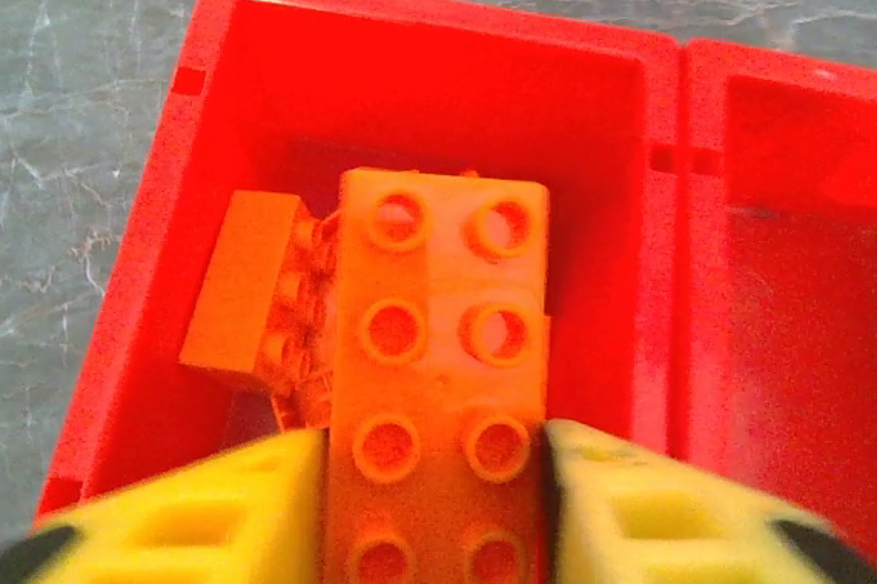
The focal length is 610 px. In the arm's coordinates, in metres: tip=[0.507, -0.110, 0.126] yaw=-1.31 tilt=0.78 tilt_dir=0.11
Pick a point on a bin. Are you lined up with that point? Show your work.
Bin: pixel (407, 2)
Spot straight below the gripper: (437, 457)
Error right in the image ≈ -0.003 m
Error up in the image ≈ 0.104 m
Image right, in the arm's axes = (cos(yaw), sin(yaw)) = (cos(-1.31), sin(-1.31)) = (0.258, -0.966)
Image up, in the arm's axes = (-sin(yaw), cos(yaw)) = (0.966, 0.258)
Move = error right × image right + error up × image up = -0.003 × (0.258, -0.966) + 0.104 × (0.966, 0.258) = (0.100, 0.030) m
Goal = tip + move = (0.507, -0.110) + (0.100, 0.030) = (0.607, -0.080) m
Distance to move = √(0.100² + 0.030²) = 0.104 m
Lined up (within 0.02 m)? 0.104 ≥ 0.02, so no
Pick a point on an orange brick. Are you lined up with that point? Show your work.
Orange brick: pixel (440, 325)
Spot straight below the gripper: (437, 457)
Error right in the image ≈ -0.001 m
Error up in the image ≈ 0.018 m
Image right, in the arm's axes = (cos(yaw), sin(yaw)) = (cos(-1.31), sin(-1.31)) = (0.258, -0.966)
Image up, in the arm's axes = (-sin(yaw), cos(yaw)) = (0.966, 0.258)
Move = error right × image right + error up × image up = -0.001 × (0.258, -0.966) + 0.018 × (0.966, 0.258) = (0.017, 0.006) m
Goal = tip + move = (0.507, -0.110) + (0.017, 0.006) = (0.524, -0.104) m
Distance to move = √(0.017² + 0.006²) = 0.018 m
Lined up (within 0.02 m)? 0.018 < 0.02, so yes
